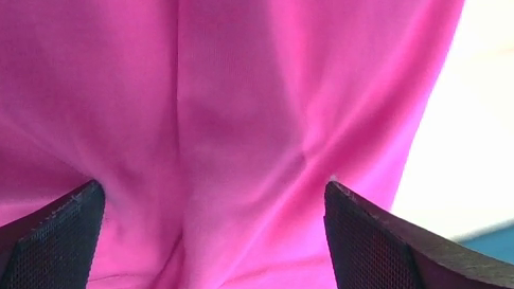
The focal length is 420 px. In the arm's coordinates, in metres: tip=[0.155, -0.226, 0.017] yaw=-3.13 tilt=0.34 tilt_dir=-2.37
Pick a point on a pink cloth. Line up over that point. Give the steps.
Pink cloth: pixel (209, 48)
Going straight down, the gripper lands at: (211, 192)
Error right in the picture ≈ 0.001 m
Error up in the picture ≈ 0.054 m
Picture right, in the arm's axes = (cos(yaw), sin(yaw)) = (cos(-3.13), sin(-3.13)) = (-1.000, -0.012)
Picture up, in the arm's axes = (-sin(yaw), cos(yaw)) = (0.012, -1.000)
Move = error right * picture right + error up * picture up = 0.001 * (-1.000, -0.012) + 0.054 * (0.012, -1.000) = (0.000, -0.054) m
New position = tip + move = (0.155, -0.226) + (0.000, -0.054) = (0.155, -0.280) m
Distance to move = sqrt(0.000^2 + (-0.054)^2) = 0.054 m
Lined up before moving (within 0.02 m)? 0.054 >= 0.02, so no
